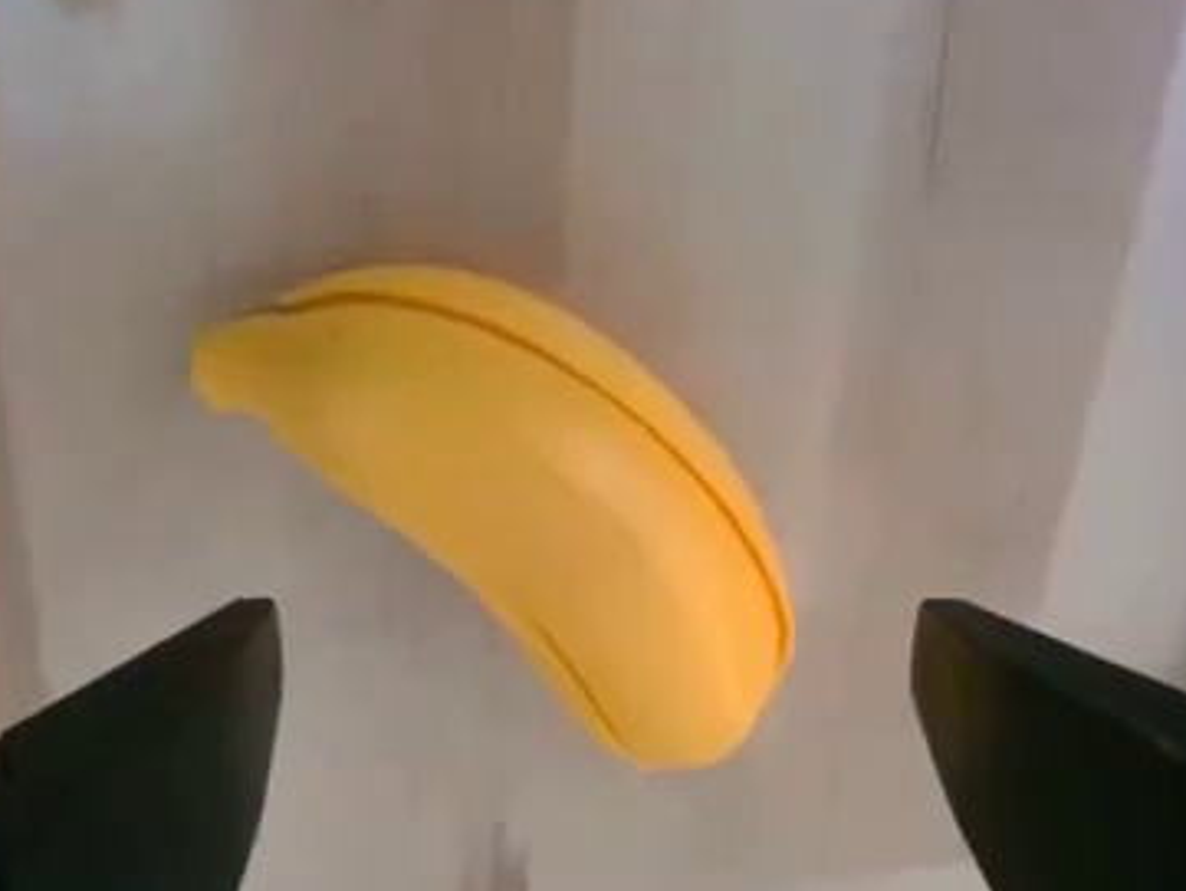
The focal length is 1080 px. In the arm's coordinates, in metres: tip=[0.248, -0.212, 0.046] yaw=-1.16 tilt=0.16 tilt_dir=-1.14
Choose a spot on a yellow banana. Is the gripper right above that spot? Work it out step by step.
Yellow banana: pixel (504, 547)
Going straight down, the gripper lands at: (576, 533)
Gap right in the image ≈ -0.009 m
Gap up in the image ≈ -0.003 m
Image right, in the arm's axes = (cos(yaw), sin(yaw)) = (cos(-1.16), sin(-1.16)) = (0.399, -0.917)
Image up, in the arm's axes = (-sin(yaw), cos(yaw)) = (0.917, 0.399)
Move = gap right × image right + gap up × image up = -0.009 × (0.399, -0.917) + (-0.003) × (0.917, 0.399) = (-0.006, 0.007) m
Target = tip + move = (0.248, -0.212) + (-0.006, 0.007) = (0.242, -0.205) m
Length of the move = √((-0.006)² + 0.007²) = 0.009 m
Lined up (within 0.02 m)? 0.009 < 0.02, so yes
